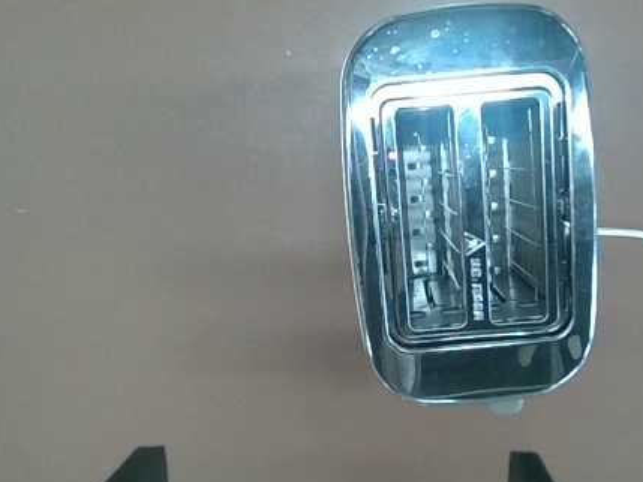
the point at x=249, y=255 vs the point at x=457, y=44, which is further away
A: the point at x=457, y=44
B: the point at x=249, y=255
B

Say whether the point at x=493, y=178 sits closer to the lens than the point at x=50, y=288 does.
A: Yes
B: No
A

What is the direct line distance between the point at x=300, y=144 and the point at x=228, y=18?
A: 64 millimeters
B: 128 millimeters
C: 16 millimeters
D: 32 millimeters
B

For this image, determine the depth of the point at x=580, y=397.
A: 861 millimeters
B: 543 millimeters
B

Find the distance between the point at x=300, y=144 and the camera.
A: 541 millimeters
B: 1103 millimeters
A

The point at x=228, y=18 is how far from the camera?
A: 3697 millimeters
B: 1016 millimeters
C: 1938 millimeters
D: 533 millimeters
D

